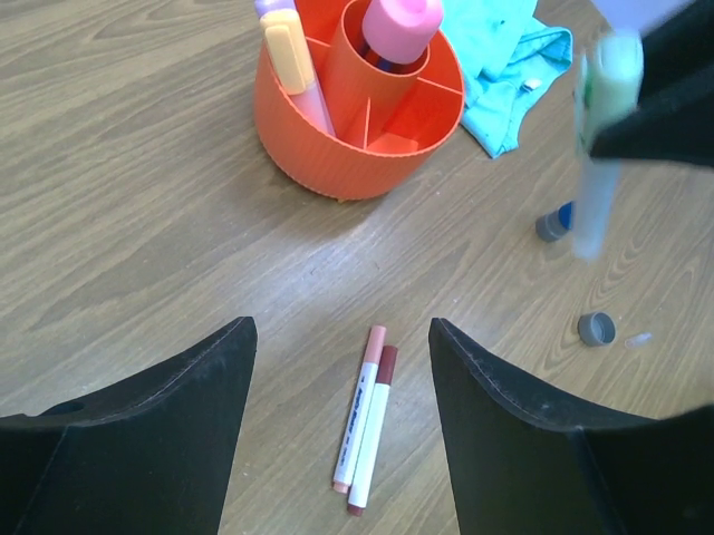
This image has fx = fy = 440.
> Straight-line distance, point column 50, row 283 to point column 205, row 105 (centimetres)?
17.8
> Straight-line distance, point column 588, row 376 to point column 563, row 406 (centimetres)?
39.8
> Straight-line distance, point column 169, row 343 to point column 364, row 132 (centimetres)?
19.5
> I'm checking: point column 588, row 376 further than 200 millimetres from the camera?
Yes.
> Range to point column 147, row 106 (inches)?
13.3
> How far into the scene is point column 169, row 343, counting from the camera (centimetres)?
29.7
